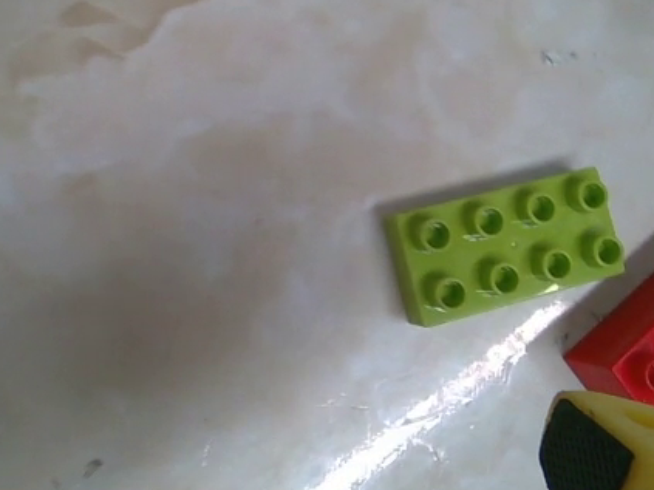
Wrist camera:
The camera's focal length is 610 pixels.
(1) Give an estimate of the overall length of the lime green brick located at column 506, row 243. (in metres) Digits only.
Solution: 0.066
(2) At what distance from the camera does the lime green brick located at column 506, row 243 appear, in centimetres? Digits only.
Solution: 16.8
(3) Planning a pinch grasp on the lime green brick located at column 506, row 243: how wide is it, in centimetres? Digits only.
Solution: 3.1
